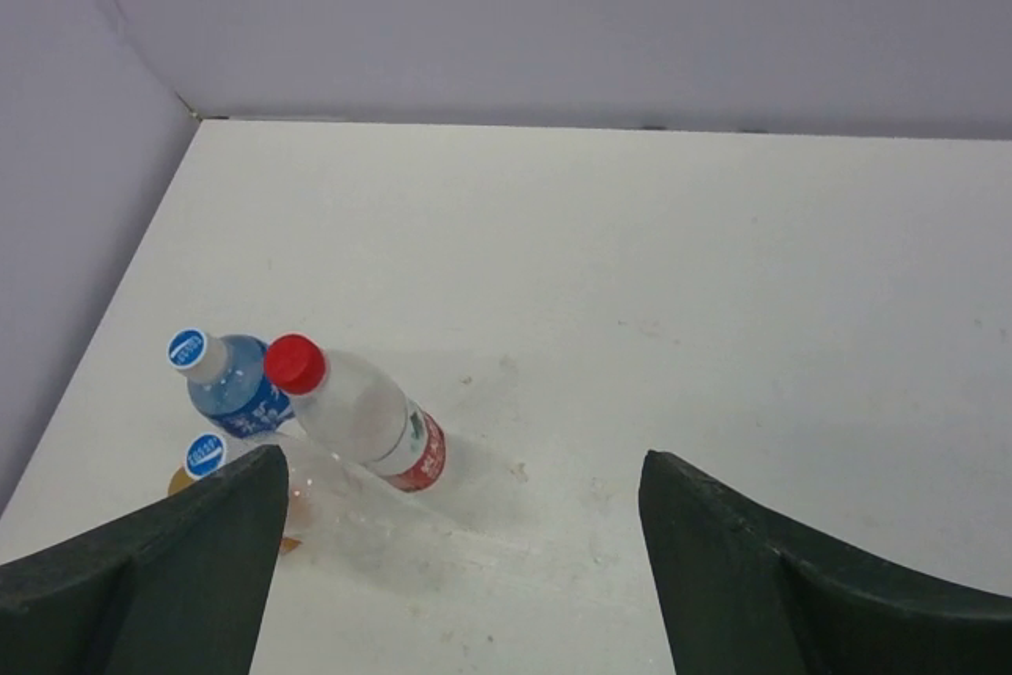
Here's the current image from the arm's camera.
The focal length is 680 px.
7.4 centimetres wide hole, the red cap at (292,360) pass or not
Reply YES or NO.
YES
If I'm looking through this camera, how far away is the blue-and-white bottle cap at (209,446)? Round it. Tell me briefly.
Somewhere near 39 centimetres.
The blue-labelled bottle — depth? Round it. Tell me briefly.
Around 45 centimetres.
